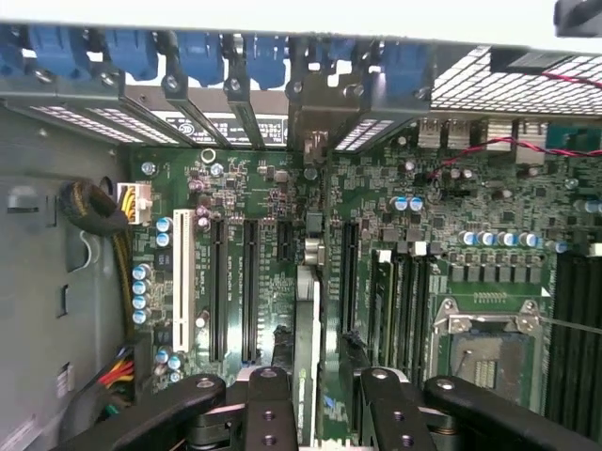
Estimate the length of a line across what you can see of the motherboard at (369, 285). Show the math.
Actual span ~ 27.2 cm
Edge pixels: (134, 302), (555, 273)
Span in pixels = sqrt((555 - 134)**2 + (302 - 273)**2) = 422 px
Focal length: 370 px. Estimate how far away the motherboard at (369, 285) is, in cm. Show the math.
Distance = focal length * actual span / span in pixels = 370 * 27.2 / 422 = 23.8 cm
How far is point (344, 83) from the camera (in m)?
0.122
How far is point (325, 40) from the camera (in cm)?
11.3
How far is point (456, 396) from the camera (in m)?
0.093
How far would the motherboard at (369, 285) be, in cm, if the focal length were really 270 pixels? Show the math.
Distance = focal length * actual span / span in pixels = 270 * 27.2 / 422 = 17.4 cm
